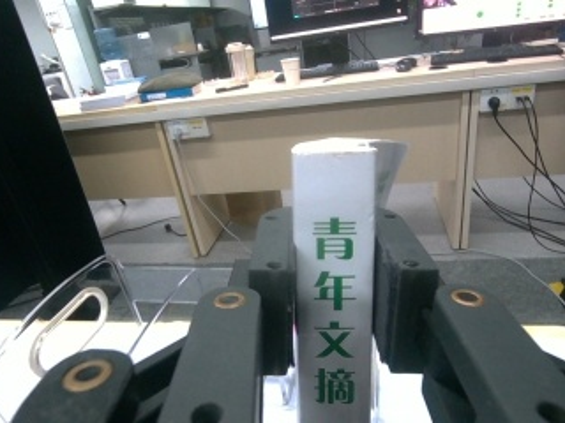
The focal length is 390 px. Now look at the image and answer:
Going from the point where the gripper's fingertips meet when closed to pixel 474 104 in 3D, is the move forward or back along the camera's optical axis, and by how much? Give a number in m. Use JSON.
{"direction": "forward", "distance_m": 1.225}

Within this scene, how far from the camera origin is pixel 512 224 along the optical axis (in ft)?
5.702

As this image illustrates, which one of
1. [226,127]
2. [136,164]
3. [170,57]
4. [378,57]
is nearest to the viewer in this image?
[226,127]

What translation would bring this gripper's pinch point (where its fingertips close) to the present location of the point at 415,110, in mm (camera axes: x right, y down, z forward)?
(476, -378, 1279)

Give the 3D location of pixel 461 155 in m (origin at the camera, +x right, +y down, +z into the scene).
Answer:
(0.680, -0.211, 1.437)

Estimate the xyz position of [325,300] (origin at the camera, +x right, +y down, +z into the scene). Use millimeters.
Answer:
(10, 21, 88)

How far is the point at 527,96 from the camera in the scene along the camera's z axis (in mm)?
1284

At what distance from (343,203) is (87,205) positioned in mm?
1539

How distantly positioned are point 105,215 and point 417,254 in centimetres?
267.5

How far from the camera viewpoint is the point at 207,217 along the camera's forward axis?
1.899 meters

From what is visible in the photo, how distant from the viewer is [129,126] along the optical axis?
161.9 centimetres

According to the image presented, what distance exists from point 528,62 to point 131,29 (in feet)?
15.618

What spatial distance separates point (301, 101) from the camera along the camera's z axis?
143.8cm

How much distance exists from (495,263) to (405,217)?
52.5 centimetres

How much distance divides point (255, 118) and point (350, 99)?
376mm

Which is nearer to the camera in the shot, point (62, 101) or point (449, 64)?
point (449, 64)

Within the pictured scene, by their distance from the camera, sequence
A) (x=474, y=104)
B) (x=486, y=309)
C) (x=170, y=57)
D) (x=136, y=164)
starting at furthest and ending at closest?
(x=170, y=57) → (x=136, y=164) → (x=474, y=104) → (x=486, y=309)

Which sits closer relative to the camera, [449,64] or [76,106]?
[449,64]

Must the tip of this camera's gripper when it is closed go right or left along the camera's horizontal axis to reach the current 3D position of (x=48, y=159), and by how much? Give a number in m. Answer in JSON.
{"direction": "left", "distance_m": 0.821}

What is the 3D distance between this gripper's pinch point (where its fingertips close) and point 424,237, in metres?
1.773

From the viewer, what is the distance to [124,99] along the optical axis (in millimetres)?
1661

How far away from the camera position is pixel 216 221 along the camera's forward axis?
1978 millimetres

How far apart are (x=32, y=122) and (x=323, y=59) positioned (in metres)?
1.266

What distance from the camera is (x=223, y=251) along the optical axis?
1894 mm

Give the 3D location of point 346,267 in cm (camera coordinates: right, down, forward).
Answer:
(1.5, 1.3, 8.7)

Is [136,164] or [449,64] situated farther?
[136,164]

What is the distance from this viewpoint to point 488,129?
137.5 cm
